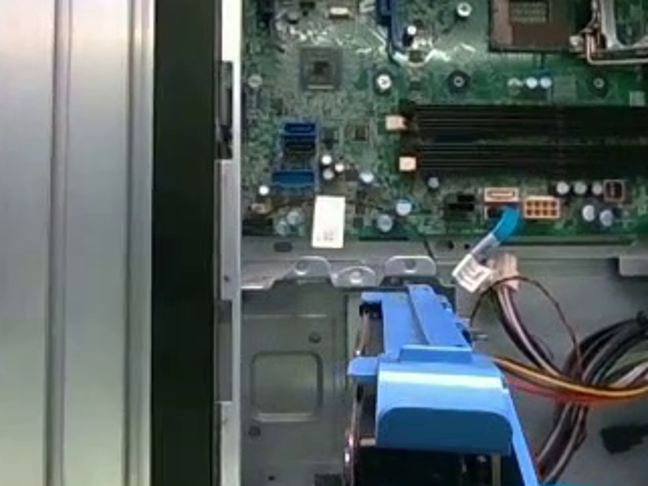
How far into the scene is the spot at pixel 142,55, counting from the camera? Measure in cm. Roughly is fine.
43 cm.
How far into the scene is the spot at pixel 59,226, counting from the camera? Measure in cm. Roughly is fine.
43 cm.
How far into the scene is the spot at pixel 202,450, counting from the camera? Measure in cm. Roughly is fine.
25 cm.
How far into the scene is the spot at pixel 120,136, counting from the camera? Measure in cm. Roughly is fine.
43 cm.
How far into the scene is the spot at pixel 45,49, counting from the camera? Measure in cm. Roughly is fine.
43 cm.
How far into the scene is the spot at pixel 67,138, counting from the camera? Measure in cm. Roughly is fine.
43 cm.
